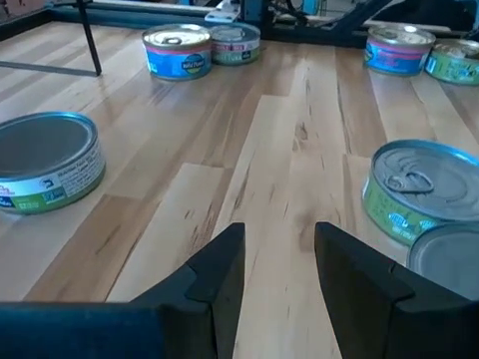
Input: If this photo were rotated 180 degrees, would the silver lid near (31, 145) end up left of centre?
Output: no
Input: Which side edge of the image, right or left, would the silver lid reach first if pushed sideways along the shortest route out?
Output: left
